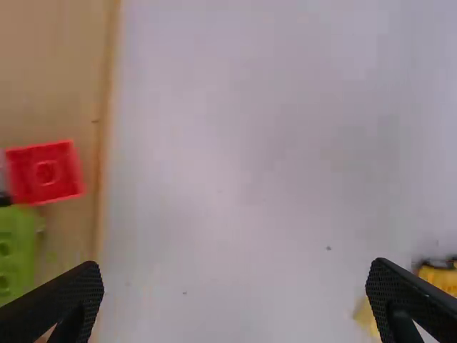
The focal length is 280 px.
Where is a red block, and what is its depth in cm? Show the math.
Pixel: (45, 173)
Endpoints: (40, 144), (49, 201)
Span in pixels = sqrt((49 - 40)**2 + (201 - 144)**2) = 58 px
Physical span ~ 3.1 cm
Distance = focal length * physical span / span in pixels = 280 * 3.1 / 58 = 15.0 cm
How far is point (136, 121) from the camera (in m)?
0.190
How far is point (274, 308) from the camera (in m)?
0.227
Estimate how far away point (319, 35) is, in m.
0.245
